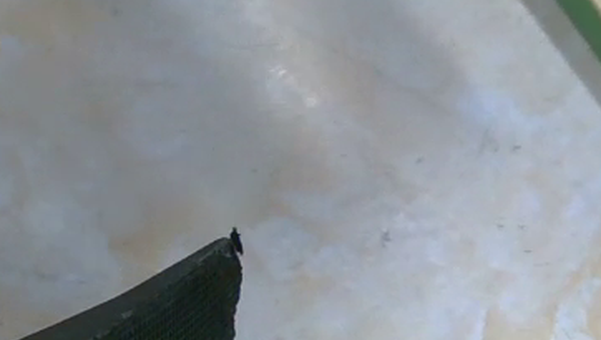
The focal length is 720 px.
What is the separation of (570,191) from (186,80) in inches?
4.37

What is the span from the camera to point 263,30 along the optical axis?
17.6 cm

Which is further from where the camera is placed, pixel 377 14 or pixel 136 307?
pixel 377 14

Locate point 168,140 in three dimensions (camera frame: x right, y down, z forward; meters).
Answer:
(-0.030, -0.007, 0.180)

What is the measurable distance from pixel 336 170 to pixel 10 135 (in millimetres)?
74

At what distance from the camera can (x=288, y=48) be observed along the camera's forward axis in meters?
0.178

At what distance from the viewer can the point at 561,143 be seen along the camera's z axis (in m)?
0.197

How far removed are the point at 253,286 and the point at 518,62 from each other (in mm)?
93

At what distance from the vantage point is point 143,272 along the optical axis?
0.188 metres

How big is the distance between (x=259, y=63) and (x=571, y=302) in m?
0.120

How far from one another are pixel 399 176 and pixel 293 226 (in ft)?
0.101

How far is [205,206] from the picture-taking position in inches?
7.33

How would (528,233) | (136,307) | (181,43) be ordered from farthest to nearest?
(528,233) > (181,43) > (136,307)

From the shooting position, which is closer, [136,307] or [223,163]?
[136,307]

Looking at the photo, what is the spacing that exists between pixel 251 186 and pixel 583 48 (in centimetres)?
9.8

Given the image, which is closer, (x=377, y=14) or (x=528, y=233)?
(x=377, y=14)

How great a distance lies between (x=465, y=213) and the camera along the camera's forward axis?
0.198 m

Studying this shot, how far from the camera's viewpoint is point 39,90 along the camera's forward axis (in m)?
0.173

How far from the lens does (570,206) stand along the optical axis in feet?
0.666

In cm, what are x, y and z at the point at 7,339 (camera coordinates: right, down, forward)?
(-6.8, 4.0, 18.7)

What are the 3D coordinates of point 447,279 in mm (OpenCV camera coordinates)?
(42, 31, 203)

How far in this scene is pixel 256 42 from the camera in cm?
17.7

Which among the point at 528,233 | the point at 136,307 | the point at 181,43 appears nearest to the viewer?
the point at 136,307
